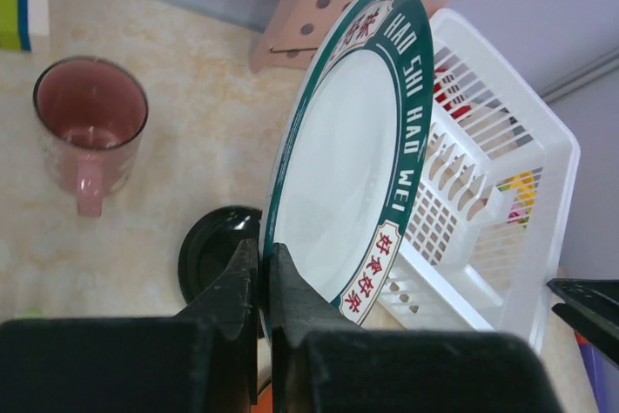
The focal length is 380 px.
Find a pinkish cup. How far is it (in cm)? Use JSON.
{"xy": [90, 99], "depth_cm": 35.2}
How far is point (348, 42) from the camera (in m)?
0.16
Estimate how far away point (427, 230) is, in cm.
57.2
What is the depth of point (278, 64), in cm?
55.8
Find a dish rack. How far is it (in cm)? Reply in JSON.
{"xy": [468, 220], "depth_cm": 61.3}
